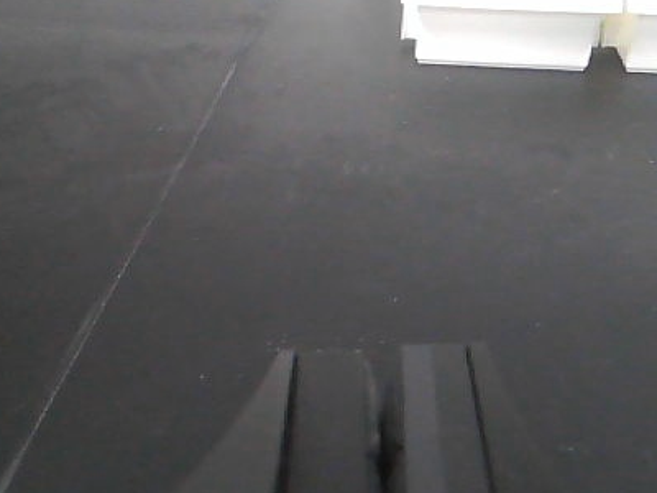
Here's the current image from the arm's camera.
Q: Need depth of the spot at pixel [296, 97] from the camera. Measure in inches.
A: 21.7 in
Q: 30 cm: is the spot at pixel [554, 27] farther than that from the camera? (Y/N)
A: Y
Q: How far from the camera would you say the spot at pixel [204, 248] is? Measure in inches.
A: 16.0 in
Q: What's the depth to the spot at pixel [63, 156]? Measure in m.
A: 0.479 m
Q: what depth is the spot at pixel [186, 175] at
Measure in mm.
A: 464 mm
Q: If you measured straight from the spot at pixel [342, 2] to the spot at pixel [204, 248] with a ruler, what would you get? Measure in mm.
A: 387 mm
